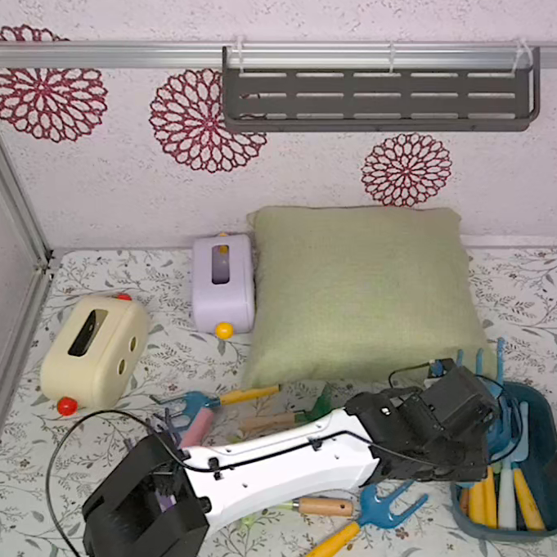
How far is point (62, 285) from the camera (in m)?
1.19
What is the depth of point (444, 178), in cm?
117.0
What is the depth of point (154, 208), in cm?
120.2
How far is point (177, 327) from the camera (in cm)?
112.1
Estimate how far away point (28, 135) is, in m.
1.07
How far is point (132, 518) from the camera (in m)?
0.50
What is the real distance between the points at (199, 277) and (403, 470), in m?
0.58
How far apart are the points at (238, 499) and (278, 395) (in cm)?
53.7
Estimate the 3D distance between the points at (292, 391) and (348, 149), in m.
0.45
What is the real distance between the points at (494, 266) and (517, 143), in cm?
24.4
